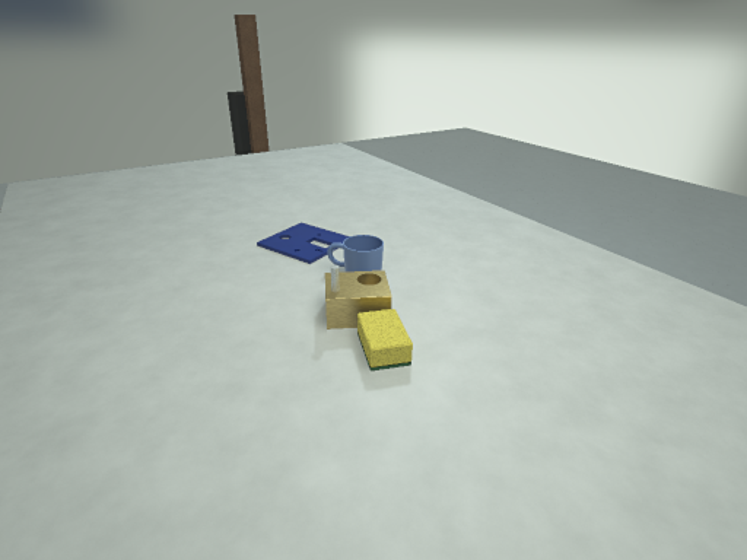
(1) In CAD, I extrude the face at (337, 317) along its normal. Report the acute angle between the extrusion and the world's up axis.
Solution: 90 degrees
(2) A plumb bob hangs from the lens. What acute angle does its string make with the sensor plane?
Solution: 29 degrees
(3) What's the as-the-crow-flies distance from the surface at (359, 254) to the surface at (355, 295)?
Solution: 132 mm
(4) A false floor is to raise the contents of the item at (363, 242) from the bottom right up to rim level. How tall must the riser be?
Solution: 65 mm
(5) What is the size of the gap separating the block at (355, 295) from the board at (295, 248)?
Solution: 145 mm
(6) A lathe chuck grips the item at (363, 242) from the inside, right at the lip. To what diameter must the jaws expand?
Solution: 72 mm
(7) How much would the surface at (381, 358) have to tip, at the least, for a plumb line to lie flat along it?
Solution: 0 degrees
